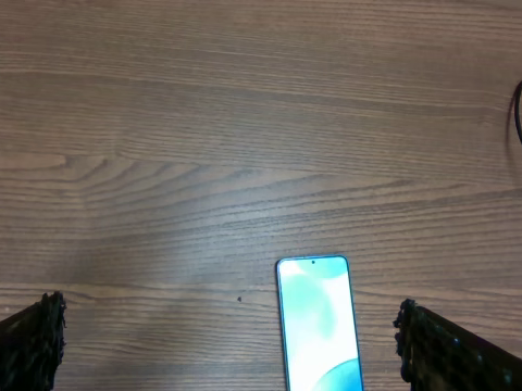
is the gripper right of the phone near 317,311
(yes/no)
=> No.
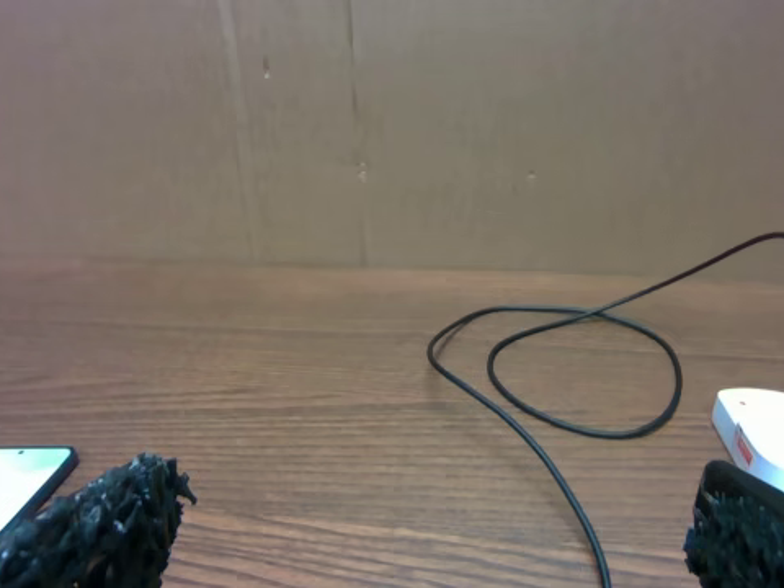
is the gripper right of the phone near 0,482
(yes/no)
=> Yes.
